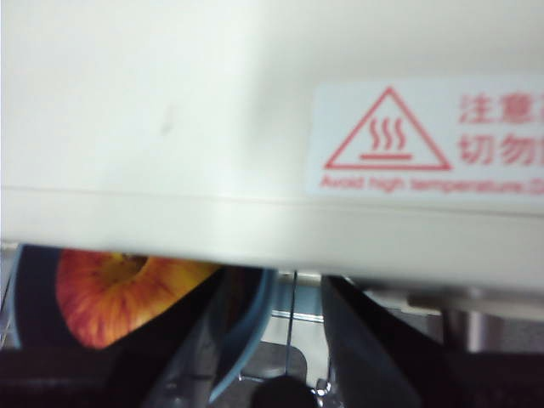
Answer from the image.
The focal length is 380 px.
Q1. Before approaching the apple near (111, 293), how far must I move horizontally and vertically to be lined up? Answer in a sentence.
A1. You'd go 0.064 m to the left and 0.013 m down.

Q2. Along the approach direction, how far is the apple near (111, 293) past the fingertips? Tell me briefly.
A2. Approximately 0.010 m.

